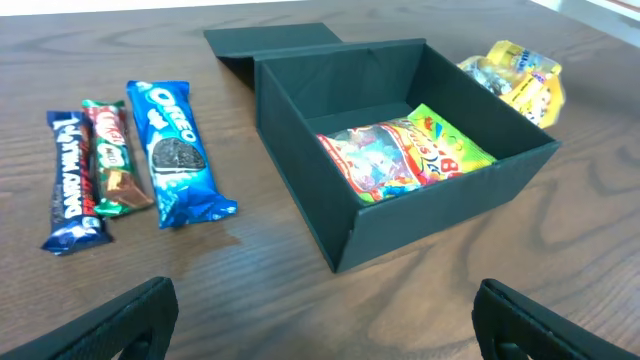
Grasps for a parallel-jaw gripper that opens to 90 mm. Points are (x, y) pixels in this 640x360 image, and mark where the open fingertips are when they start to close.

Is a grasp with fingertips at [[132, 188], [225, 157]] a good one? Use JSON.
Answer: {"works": true}

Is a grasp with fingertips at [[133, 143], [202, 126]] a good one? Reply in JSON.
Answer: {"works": true}

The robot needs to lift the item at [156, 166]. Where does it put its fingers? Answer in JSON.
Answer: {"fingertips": [[140, 164], [208, 141]]}

